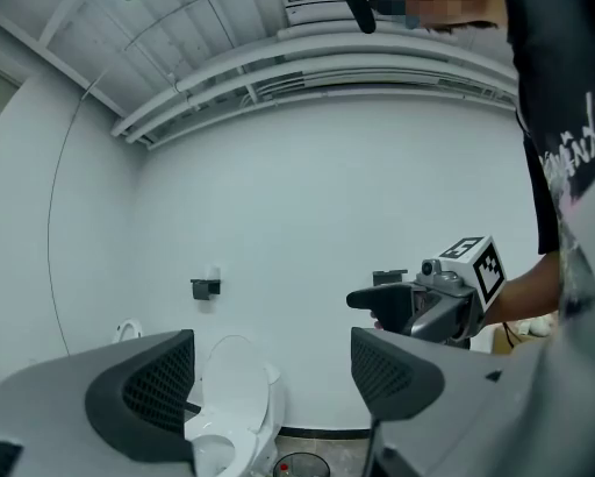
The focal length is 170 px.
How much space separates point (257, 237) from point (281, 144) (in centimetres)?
73.9

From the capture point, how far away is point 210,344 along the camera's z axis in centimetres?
99.8

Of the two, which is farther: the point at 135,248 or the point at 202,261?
the point at 135,248

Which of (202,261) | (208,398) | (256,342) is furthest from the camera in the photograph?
(202,261)

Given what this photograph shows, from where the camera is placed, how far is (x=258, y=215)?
1149 millimetres

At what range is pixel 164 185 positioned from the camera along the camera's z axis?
4.546 ft

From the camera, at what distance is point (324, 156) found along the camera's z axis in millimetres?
1173

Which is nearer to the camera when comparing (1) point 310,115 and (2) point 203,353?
(2) point 203,353

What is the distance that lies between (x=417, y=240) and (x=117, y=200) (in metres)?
2.56

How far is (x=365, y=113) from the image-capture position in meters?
1.21

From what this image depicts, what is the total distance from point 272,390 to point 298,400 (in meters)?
0.37

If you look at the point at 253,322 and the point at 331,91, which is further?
the point at 331,91

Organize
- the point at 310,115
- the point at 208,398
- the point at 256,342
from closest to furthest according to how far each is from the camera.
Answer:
1. the point at 208,398
2. the point at 256,342
3. the point at 310,115

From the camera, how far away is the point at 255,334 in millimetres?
980

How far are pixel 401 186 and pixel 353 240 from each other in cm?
48.3

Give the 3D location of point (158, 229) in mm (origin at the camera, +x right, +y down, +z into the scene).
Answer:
(-1225, -86, 1281)

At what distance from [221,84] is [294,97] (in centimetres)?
59.7

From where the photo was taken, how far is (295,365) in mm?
904

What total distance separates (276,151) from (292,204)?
46.2 centimetres

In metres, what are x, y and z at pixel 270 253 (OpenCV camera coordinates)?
(-0.169, 0.091, 1.080)

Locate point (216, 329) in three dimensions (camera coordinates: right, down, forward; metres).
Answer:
(-0.531, 0.617, 1.018)

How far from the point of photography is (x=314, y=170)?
1160 mm

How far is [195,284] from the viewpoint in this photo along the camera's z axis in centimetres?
100.4
